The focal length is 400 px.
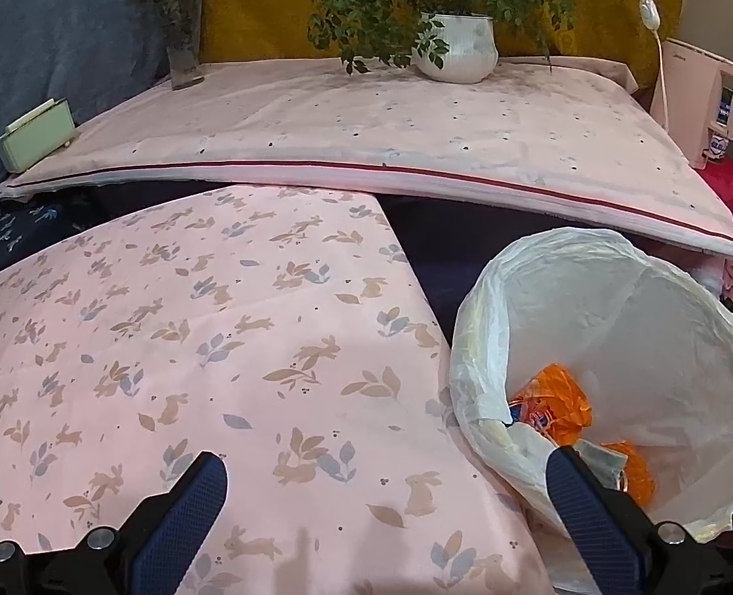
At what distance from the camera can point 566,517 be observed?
0.08m

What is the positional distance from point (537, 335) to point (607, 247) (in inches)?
4.18

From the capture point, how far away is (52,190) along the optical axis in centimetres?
58.5

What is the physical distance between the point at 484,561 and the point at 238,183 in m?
0.46

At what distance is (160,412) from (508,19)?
26.11 inches

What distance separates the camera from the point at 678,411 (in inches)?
11.10

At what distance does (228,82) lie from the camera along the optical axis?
2.778ft

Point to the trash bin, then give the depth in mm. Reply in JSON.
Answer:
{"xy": [611, 368], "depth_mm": 349}

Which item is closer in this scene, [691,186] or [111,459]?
[111,459]

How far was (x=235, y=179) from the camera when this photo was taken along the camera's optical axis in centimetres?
45.5

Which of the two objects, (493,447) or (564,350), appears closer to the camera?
(493,447)

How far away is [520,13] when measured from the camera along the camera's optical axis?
48.7 centimetres

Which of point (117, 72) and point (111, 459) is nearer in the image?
point (111, 459)

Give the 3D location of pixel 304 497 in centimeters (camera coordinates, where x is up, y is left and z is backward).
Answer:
(-10.1, 3.3, -18.7)

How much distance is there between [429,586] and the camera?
14.8 cm

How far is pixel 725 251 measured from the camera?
0.29m

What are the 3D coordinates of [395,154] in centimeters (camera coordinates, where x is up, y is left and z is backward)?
(14.7, -2.8, -39.6)

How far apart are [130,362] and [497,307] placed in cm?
26.4
